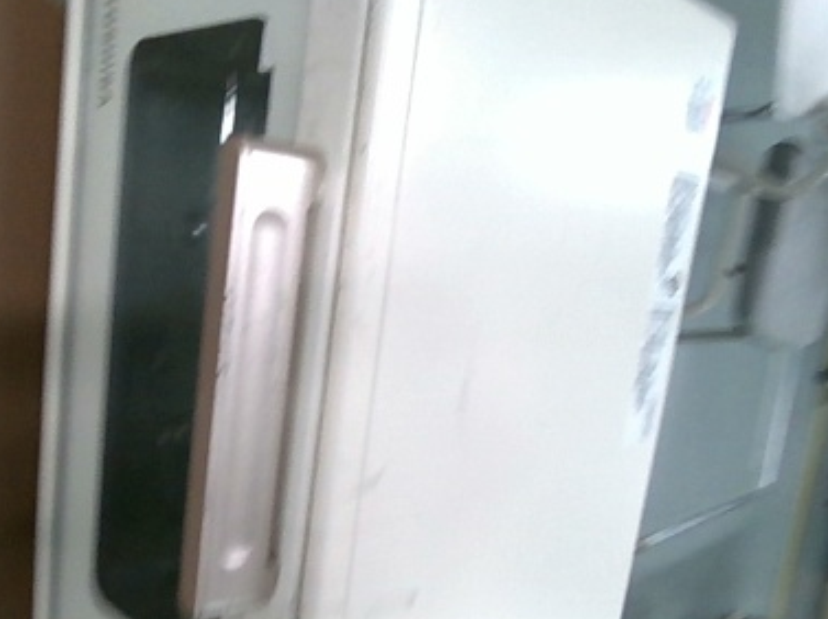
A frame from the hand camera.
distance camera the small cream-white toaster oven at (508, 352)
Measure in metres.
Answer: I'd say 0.28 metres.
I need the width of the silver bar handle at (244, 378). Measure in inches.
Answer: Looks like 1 inch.
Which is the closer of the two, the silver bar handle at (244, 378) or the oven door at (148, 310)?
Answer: Closer: the silver bar handle
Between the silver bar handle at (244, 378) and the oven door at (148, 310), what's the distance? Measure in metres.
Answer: I'd say 0.10 metres.
